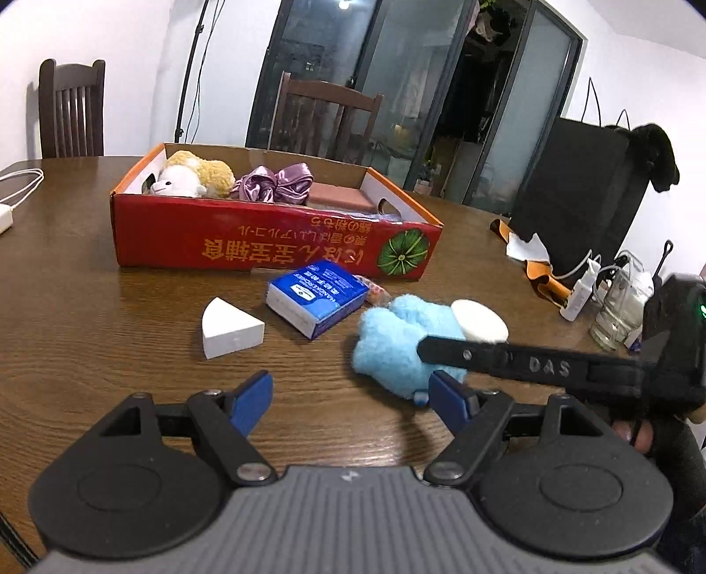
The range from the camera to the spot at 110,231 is twenty-nine centimetres.
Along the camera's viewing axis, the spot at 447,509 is five centimetres out.
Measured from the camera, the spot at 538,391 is twenty-seven centimetres away.
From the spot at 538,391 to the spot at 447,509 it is twenty-eight centimetres.
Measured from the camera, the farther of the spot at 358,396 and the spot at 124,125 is the spot at 124,125.
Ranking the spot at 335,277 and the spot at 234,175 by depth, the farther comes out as the spot at 234,175.
